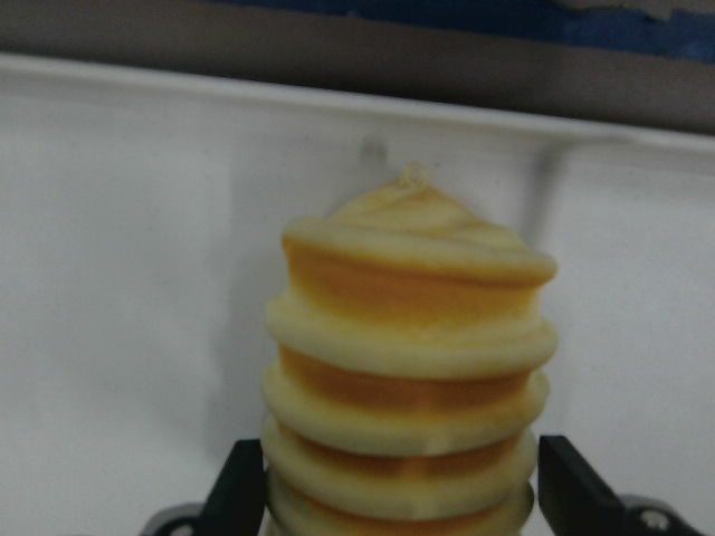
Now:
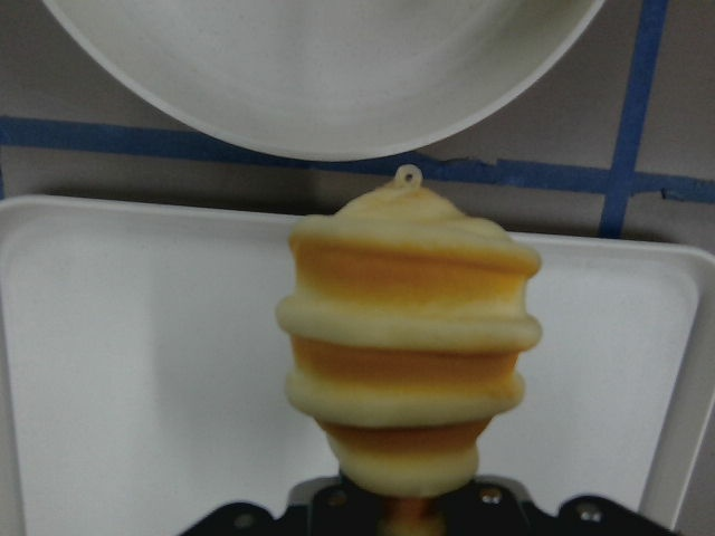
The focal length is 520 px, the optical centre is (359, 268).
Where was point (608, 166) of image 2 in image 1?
out of view
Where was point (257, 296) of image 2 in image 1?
[257, 232]
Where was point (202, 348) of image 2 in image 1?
[173, 310]
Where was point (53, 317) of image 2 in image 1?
out of view
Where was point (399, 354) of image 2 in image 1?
moved
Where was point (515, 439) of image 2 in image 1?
[637, 464]
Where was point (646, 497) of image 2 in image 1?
out of view
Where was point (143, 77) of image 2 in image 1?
out of view
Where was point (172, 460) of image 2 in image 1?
[133, 468]
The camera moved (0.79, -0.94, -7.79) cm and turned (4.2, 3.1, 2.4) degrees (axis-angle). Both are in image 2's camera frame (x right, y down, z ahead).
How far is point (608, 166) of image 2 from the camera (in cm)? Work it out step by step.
Match in image 1: out of view, so can't triangulate
Depth by eye: about 20.5 cm
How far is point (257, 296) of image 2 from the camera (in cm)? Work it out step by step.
Match in image 1: (257, 232)
Lens distortion: small
Without the rotation = (257, 232) rotated by (-4.2, -3.1, -2.4) degrees = (227, 275)
Shift in x = 227 - 257 = -30 px
Pixels from centre = 227 - 359 = -132 px
Depth = (focal length * move right - pixels from centre * move ahead) / shift = (520 * 0.79 - (-132) * (-7.79)) / (-30) = (410.8 - 1028.28) / (-30) = -617.48 / (-30) = 20.6 cm
